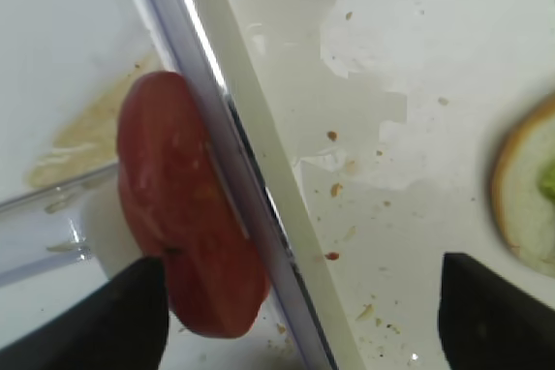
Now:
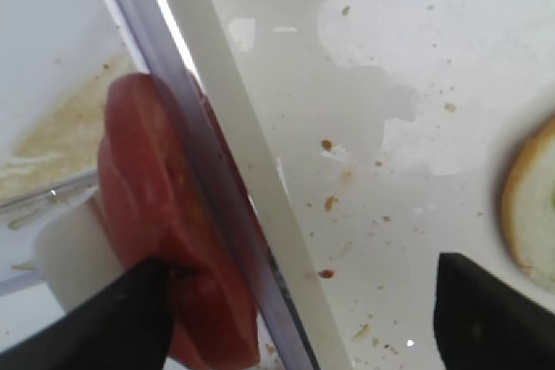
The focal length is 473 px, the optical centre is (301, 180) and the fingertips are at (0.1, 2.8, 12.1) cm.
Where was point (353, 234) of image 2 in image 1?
[356, 219]
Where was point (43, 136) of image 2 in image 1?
[79, 128]
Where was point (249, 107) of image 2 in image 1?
[264, 101]
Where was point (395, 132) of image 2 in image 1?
[393, 124]
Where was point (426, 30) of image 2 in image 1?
[420, 32]
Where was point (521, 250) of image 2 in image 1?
[510, 231]
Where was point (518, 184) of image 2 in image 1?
[505, 170]
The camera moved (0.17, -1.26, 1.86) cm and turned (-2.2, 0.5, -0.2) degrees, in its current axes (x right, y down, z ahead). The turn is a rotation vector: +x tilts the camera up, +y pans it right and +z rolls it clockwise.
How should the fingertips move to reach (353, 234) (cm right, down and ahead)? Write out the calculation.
Match in image 1: (356, 219)
Lens distortion: small
Corrected for the turn = (356, 219) rotated by (2.2, -0.5, 0.2) degrees = (352, 201)
Parallax in y = 201 − 234 = -33 px
Pixels from centre = 201 − 180 = 21 px
Depth = (focal length × move down − pixels from centre × move ahead) / parallax = (473 × (-1.26) − 21 × 1.86) / (-33) = (-595.98 − 39.06) / (-33) = -635.04 / (-33) = 19.2 cm
Right of the camera = (x − centre x) × depth / focal length = (353 − 301) × 19.2 / 473 = 2.1 cm
Down from the camera = (y − centre y) × depth / focal length = (234 − 180) × 19.2 / 473 = 2.2 cm
From the fingertips = (right, down, depth) − fingertips = (2.1, 2.2, 19.2) − (0.1, 2.8, 12.1) = (2.0, -0.6, 7.1) cm
Between the fingers? no
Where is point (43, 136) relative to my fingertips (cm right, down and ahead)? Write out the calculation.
Match in image 1: (79, 128)
Lens distortion: small
Corrected for the turn = (79, 128) rotated by (2.2, -0.5, 0.2) degrees = (73, 108)
Parallax in x = 73 − 43 = 30 px
Pixels from centre = 73 − 301 = -228 px
Depth = (focal length × move right − pixels from centre × move ahead) / parallax = (473 × 0.17 − (-228) × 1.86) / 30 = (80.41 − (-424.08)) / 30 = 504.49 / 30 = 16.8 cm
Right of the camera = (x − centre x) × depth / focal length = (43 − 301) × 16.8 / 473 = -9.2 cm
Down from the camera = (y − centre y) × depth / focal length = (136 − 180) × 16.8 / 473 = -1.6 cm
From the fingertips = (right, down, depth) − fingertips = (-9.2, -1.6, 16.8) − (0.1, 2.8, 12.1) = (-9.3, -4.4, 4.7) cm
Between the fingers? no
